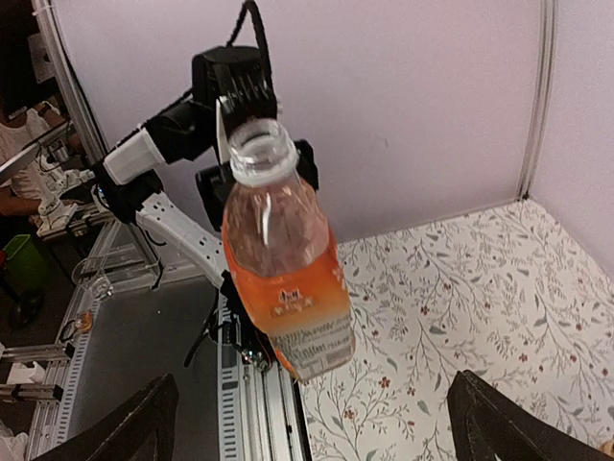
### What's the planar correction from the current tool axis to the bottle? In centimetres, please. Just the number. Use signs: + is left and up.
[1.4, 1.8]

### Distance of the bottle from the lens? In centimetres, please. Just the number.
14.6

